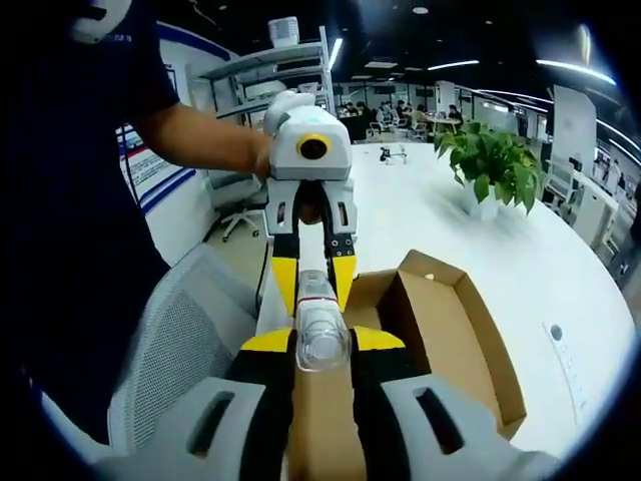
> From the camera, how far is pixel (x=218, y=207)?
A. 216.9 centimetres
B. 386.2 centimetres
A. 216.9 centimetres
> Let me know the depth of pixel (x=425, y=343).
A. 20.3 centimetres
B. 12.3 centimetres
A. 20.3 centimetres
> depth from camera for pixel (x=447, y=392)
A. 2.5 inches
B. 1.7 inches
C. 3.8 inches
B. 1.7 inches
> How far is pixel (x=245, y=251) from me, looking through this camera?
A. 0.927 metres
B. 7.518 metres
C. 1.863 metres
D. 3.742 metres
C. 1.863 metres
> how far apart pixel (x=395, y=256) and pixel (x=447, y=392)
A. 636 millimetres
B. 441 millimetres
B. 441 millimetres
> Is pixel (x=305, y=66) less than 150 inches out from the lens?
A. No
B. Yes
B. Yes
